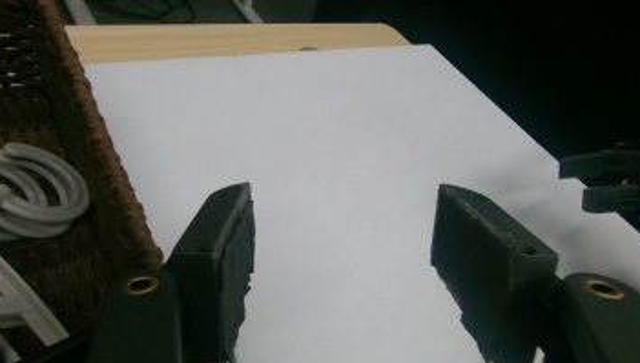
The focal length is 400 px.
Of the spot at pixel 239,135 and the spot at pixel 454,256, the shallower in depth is the spot at pixel 454,256.
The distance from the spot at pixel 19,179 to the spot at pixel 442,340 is 33.6 cm.
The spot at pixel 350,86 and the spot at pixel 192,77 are 20.2 cm apart.
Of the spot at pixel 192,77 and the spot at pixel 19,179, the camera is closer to the spot at pixel 19,179.
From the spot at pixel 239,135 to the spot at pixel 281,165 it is 5.1 cm.
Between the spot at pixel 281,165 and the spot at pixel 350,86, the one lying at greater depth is the spot at pixel 350,86.
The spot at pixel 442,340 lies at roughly 32.4 cm from the camera.
